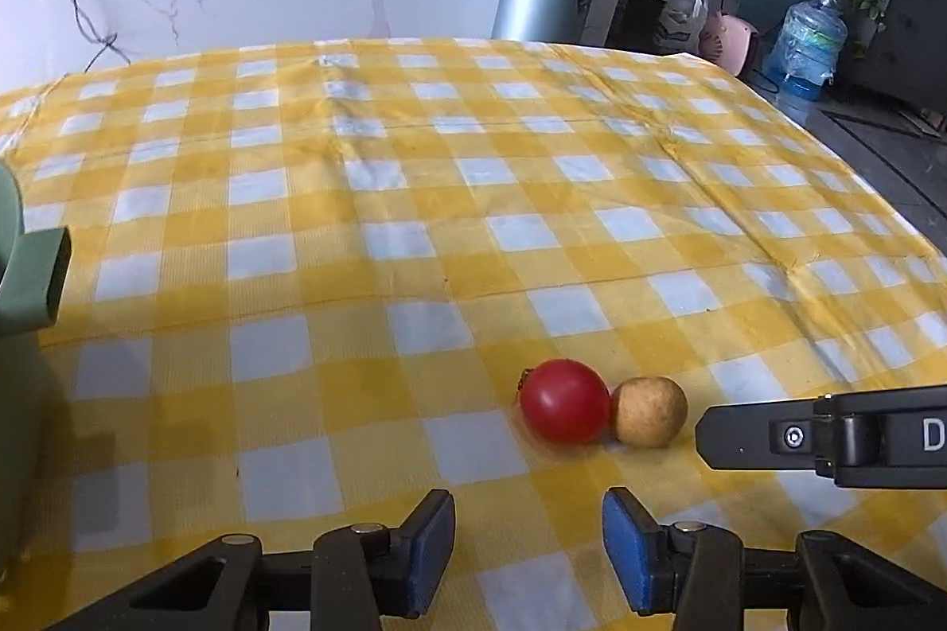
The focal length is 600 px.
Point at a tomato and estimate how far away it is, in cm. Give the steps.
Pixel: (563, 399)
Endpoints: (519, 401), (609, 401)
Apparent size = 609 - 519 = 90 px
Physical size: about 3.1 cm
Distance = focal length * physical size / apparent size = 600 * 3.1 / 90 = 20.7 cm
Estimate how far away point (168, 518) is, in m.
0.154
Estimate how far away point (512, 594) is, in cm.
16.7
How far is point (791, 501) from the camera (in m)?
0.211
